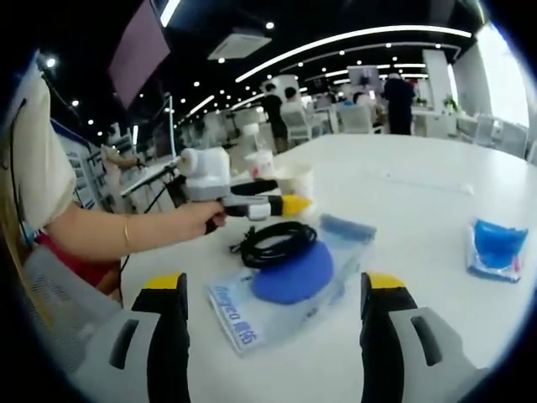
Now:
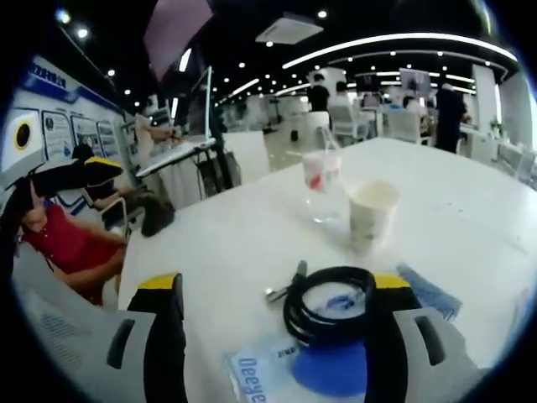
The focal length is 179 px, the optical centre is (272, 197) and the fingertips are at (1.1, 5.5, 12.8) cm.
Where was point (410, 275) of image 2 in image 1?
[328, 218]
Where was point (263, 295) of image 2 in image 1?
[228, 251]
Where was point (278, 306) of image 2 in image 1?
[238, 253]
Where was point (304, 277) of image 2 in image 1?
[254, 232]
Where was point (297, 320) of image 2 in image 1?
[252, 257]
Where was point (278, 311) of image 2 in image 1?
[239, 257]
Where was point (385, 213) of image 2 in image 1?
[300, 180]
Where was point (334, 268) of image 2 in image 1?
[274, 225]
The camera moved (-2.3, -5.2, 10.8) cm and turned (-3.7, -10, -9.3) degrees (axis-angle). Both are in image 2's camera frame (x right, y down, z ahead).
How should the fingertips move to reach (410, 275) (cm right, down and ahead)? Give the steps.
Same point in image 1: (328, 218)
Lens distortion: too large to triangulate
Depth ≈ 13.5 cm
Right of the camera ≈ 14.8 cm
Down from the camera ≈ 8.4 cm
From the fingertips = (right, down, depth) - fingertips = (14.8, 8.4, 13.5) - (1.1, 5.5, 12.8) = (13.7, 2.9, 0.7) cm
Is that point where the fingertips would close? no
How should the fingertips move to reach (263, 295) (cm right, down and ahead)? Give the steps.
Same point in image 1: (228, 251)
Lens distortion: too large to triangulate
Depth ≈ 18.5 cm
Right of the camera ≈ -1.0 cm
Down from the camera ≈ 11.4 cm
From the fingertips = (right, down, depth) - fingertips = (-1.0, 11.4, 18.5) - (1.1, 5.5, 12.8) = (-2.1, 5.9, 5.7) cm
Is that point where the fingertips would close? no
